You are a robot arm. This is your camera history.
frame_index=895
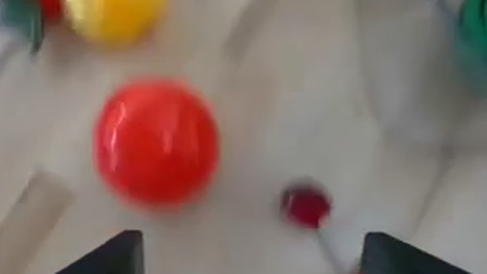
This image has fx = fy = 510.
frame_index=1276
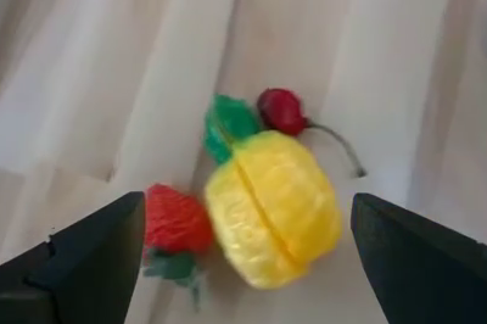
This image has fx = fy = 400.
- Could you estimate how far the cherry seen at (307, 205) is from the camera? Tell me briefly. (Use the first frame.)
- Somewhere near 21.8 cm.
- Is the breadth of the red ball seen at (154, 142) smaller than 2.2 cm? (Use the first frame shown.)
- No
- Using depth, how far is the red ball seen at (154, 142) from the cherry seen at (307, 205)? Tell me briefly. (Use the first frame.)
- Approximately 7.0 cm.
